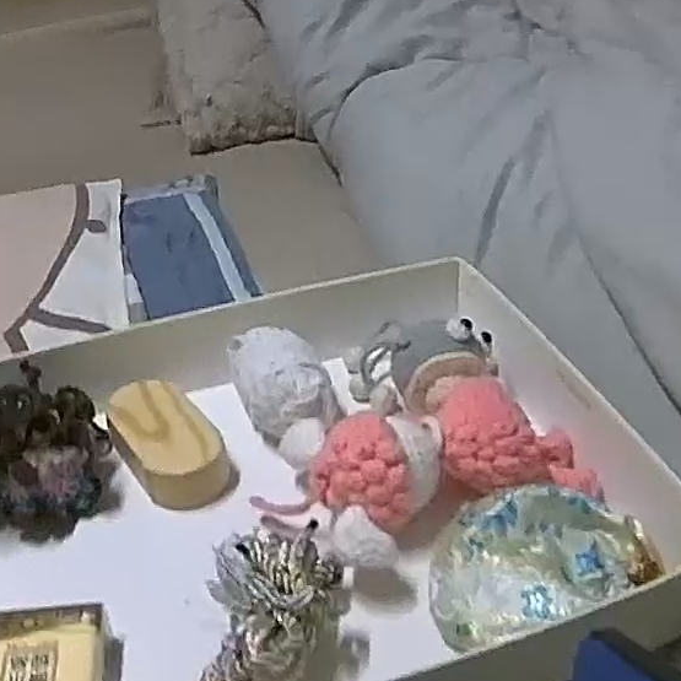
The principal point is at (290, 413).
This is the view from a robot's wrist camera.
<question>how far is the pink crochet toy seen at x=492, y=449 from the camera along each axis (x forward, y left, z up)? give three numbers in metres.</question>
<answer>(0.411, -0.092, -0.016)</answer>
